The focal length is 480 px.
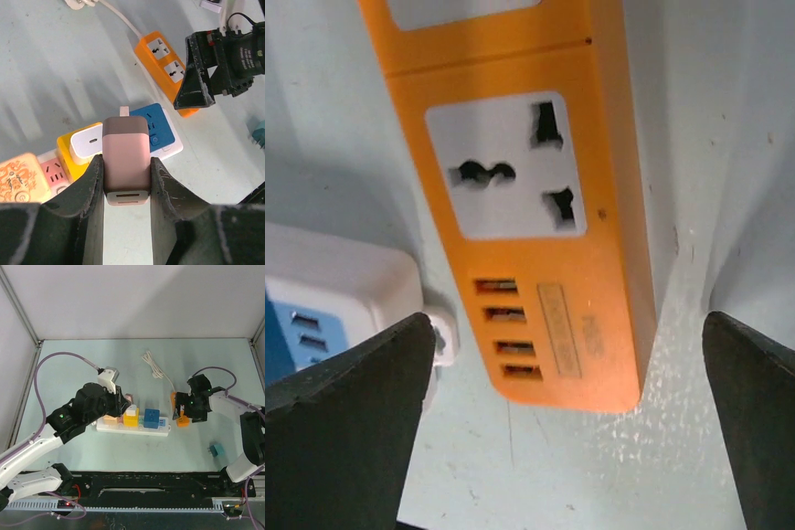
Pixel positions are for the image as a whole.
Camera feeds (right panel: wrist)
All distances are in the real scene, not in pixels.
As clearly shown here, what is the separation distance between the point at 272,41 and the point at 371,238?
0.069 meters

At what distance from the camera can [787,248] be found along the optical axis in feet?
0.419

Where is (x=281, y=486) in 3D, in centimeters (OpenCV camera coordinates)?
(-3.9, 3.5, 7.7)

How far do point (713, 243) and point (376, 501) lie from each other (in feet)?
0.358

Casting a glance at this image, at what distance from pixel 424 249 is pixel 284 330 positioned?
5.8 centimetres

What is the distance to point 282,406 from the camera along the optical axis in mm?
84

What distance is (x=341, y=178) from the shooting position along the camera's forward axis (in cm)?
17.1

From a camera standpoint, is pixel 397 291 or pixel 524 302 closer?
pixel 524 302

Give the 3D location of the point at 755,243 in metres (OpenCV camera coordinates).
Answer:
(0.064, -0.006, 0.130)

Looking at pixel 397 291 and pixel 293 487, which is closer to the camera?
pixel 293 487

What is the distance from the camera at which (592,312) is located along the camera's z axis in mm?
124

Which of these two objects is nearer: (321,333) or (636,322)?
(636,322)

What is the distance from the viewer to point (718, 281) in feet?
0.463

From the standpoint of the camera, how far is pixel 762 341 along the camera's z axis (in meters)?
0.109

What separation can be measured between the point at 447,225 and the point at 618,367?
60 mm

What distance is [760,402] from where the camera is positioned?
9.9 cm

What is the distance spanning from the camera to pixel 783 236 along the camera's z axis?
4.97 inches
